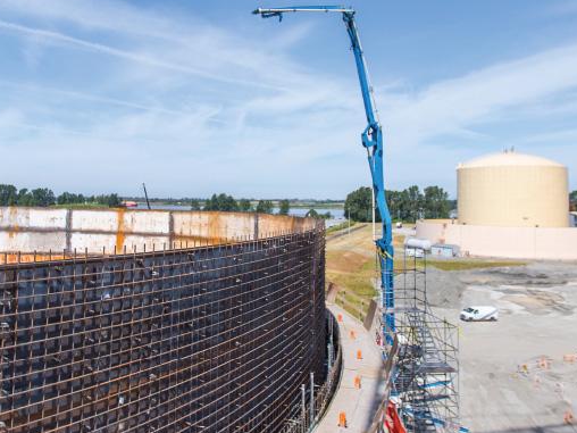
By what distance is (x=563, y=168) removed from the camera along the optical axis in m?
74.2

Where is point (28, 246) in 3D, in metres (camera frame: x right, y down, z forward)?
(-17.52, 2.02, 29.58)

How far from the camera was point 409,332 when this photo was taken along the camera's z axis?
20.4m

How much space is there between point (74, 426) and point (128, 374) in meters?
1.66

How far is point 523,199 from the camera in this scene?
237ft

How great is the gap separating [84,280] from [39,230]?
2391 cm

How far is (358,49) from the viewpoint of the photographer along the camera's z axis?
1303 inches

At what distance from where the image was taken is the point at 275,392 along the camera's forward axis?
57.8ft

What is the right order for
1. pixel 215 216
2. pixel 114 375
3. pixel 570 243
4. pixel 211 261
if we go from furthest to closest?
pixel 570 243, pixel 215 216, pixel 211 261, pixel 114 375

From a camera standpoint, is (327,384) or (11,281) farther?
(327,384)

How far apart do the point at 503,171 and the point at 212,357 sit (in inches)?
2725

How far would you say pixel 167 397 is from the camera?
11.6m

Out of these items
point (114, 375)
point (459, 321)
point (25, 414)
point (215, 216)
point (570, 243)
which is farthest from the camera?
point (570, 243)

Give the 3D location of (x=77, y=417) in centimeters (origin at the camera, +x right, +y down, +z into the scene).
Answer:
(-447, 427, 938)

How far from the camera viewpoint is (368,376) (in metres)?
21.0

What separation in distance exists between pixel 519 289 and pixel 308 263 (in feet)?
136

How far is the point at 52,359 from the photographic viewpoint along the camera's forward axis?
29.6 ft

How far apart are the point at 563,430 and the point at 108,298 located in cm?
2430

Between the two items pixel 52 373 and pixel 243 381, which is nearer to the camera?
pixel 52 373

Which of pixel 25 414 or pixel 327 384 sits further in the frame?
pixel 327 384

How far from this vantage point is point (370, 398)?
18480 millimetres

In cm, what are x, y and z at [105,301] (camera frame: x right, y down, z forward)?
(-415, 193, 1010)

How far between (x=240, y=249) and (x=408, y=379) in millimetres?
9349
